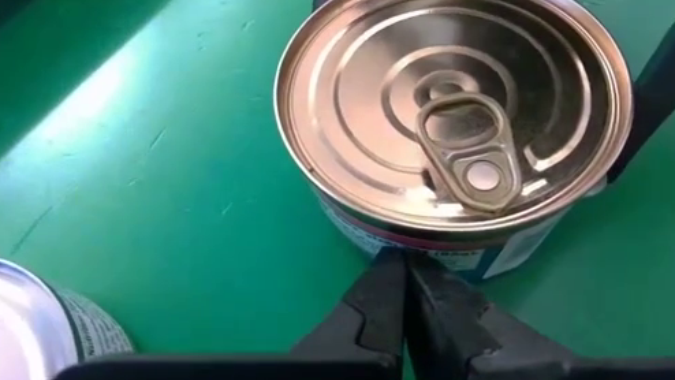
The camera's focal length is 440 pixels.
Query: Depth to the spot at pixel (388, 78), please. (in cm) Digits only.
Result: 10.7
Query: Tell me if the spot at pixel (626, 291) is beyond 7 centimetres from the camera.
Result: yes
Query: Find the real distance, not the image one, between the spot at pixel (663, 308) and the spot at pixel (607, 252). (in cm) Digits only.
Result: 2.1
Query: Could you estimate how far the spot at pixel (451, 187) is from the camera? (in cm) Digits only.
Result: 9.0
